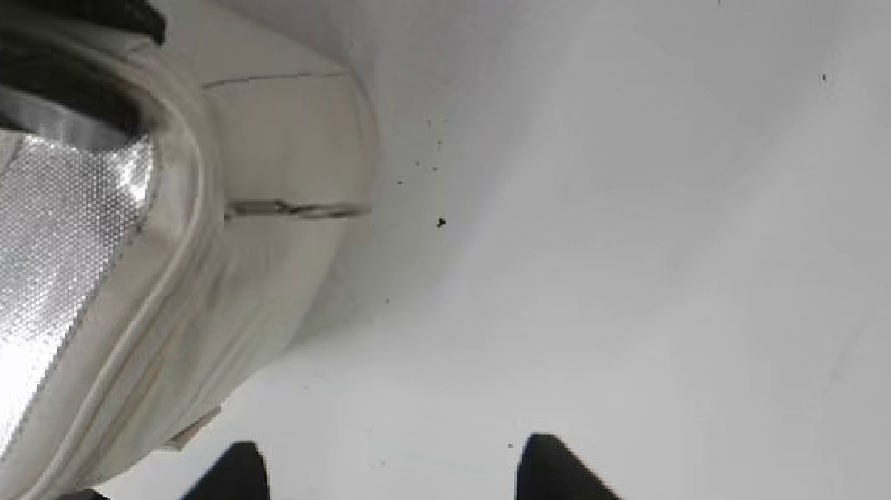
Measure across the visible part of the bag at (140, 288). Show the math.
True size ≈ 10.6 cm
Edge pixels: (140, 36), (140, 457)
Size in pixels = 457 - 36 = 421 px
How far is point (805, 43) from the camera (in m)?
0.215
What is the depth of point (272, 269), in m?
0.227
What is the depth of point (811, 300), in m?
0.231
